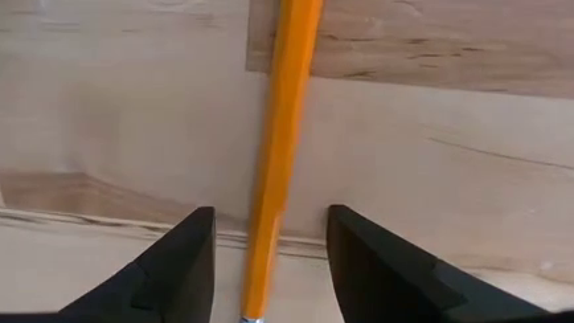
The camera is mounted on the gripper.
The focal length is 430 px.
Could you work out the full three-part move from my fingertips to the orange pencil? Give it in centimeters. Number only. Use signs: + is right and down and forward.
[0.0, -2.0, -0.5]
